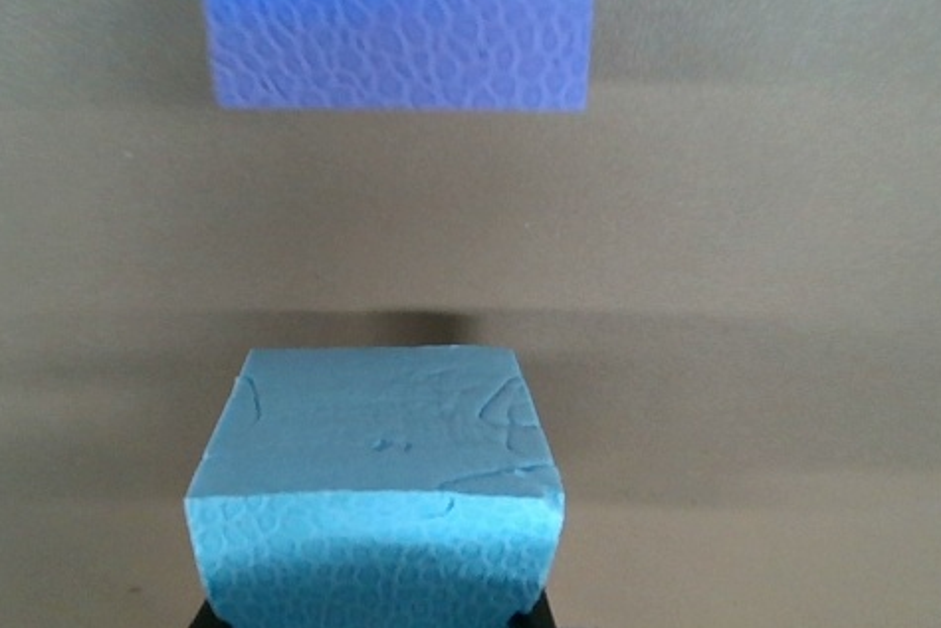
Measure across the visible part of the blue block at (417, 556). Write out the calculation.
Physical size ~ 5.7 cm
Edges: (198, 564), (553, 552)
Size in the image = sqrt((553 - 198)**2 + (564 - 552)**2) = 355 px
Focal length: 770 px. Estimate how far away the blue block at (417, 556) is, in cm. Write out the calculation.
Distance from the camera = focal length * physical size / size in the image = 770 * 5.7 / 355 = 12.4 cm
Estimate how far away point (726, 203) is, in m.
0.182
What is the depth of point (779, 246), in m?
0.186
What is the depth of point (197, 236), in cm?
19.9
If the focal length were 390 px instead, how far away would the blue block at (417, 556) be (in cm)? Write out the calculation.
Distance from the camera = focal length * physical size / size in the image = 390 * 5.7 / 355 = 6.3 cm
